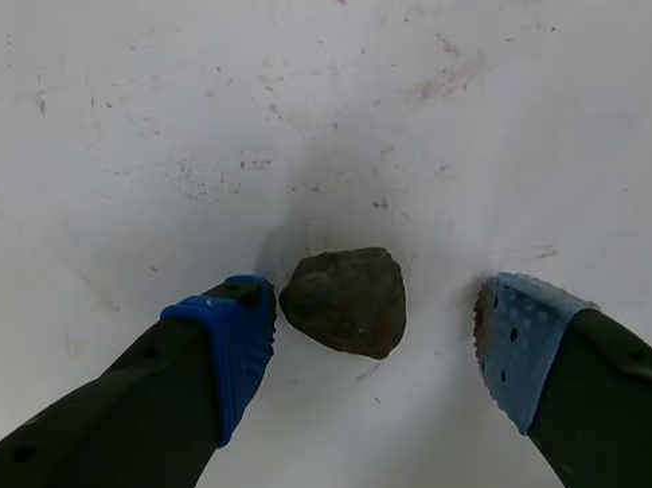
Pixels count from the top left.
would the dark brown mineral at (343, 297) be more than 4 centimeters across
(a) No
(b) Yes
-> (a) No
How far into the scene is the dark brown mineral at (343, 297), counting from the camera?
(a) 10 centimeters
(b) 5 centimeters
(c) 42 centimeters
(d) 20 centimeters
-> (a) 10 centimeters
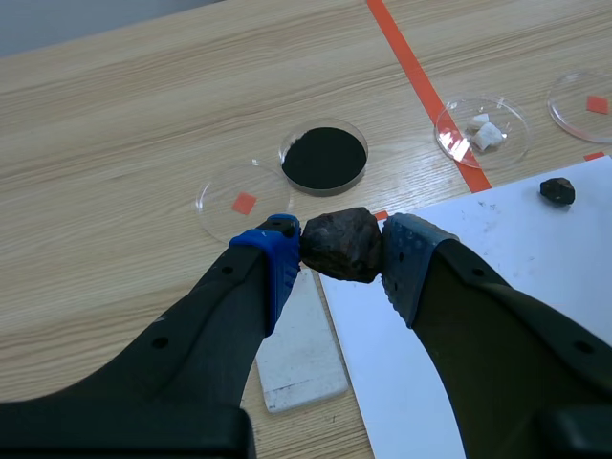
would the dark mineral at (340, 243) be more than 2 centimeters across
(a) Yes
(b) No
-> (a) Yes
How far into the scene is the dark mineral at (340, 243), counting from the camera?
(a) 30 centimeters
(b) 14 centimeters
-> (b) 14 centimeters
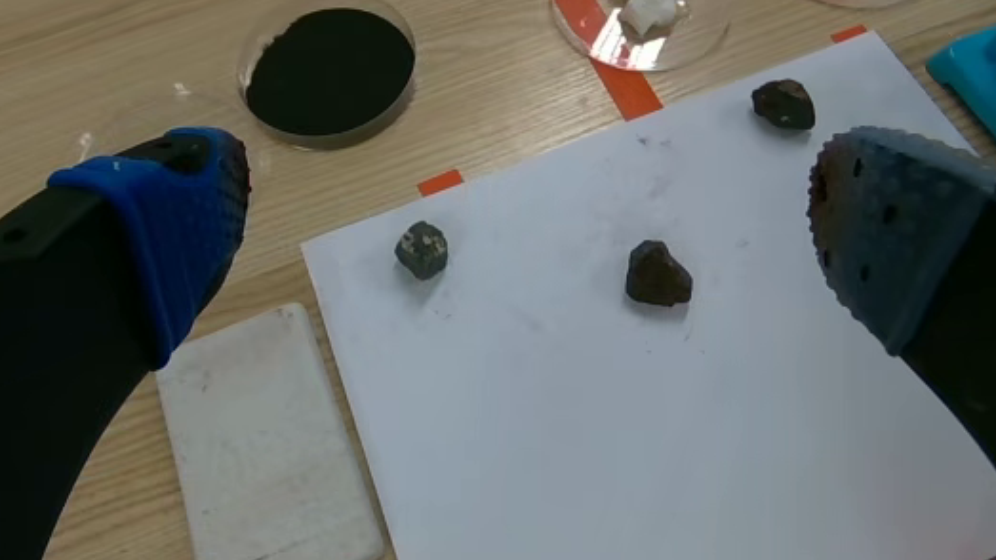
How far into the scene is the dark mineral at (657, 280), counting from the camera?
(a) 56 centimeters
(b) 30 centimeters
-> (b) 30 centimeters
